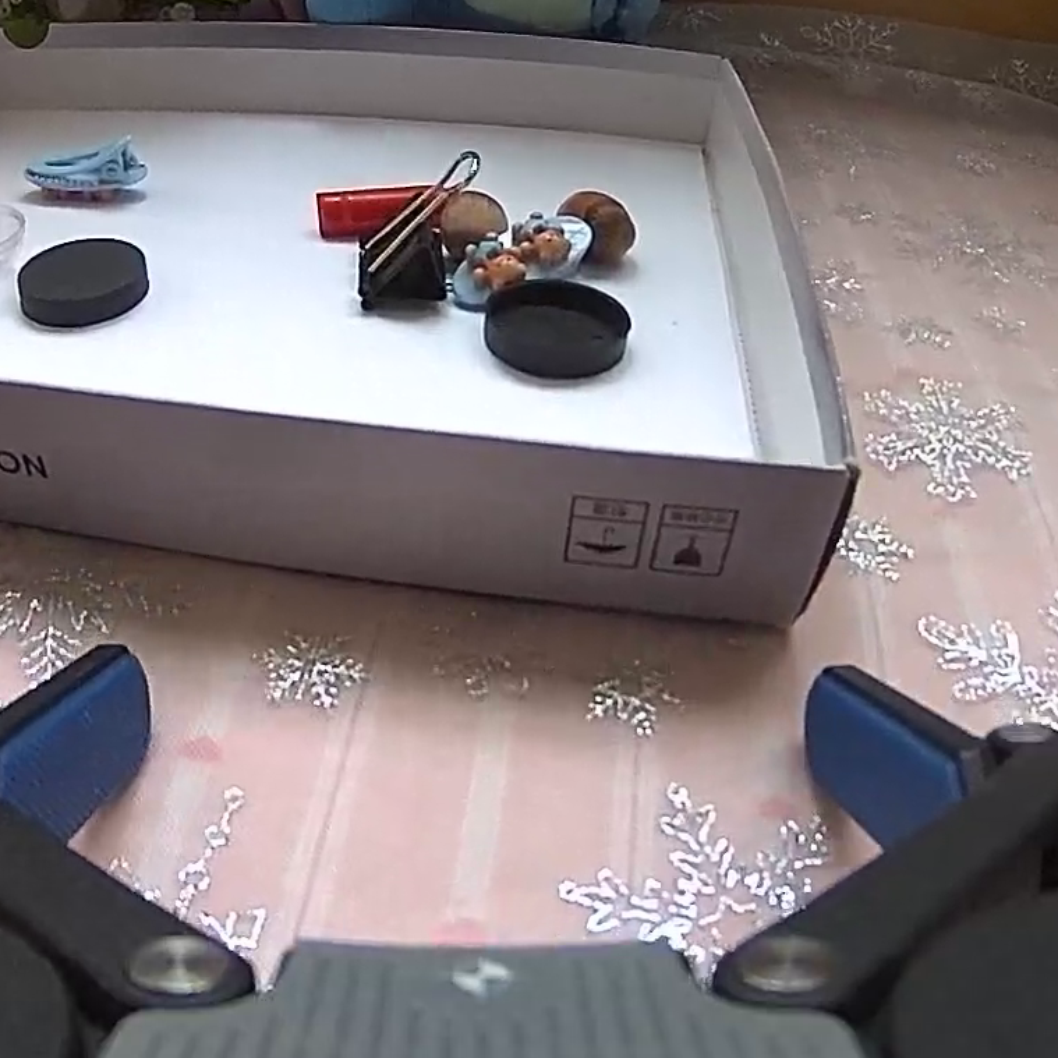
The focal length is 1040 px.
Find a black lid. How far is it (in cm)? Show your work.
Pixel: (558, 332)
Edge pixels: (483, 331), (629, 331)
Span in pixels = 629 − 483 = 146 px
True span ≈ 3.3 cm
Distance = focal length × true span / span in pixels = 1040 × 3.3 / 146 = 23.5 cm
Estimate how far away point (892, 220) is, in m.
0.309
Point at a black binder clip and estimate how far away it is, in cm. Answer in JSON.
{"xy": [409, 262], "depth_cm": 24.0}
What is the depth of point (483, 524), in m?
0.163
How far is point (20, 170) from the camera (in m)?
0.307
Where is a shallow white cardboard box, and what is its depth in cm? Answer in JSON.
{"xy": [220, 492], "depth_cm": 16.5}
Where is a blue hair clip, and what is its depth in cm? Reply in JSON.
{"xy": [88, 166], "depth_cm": 28.2}
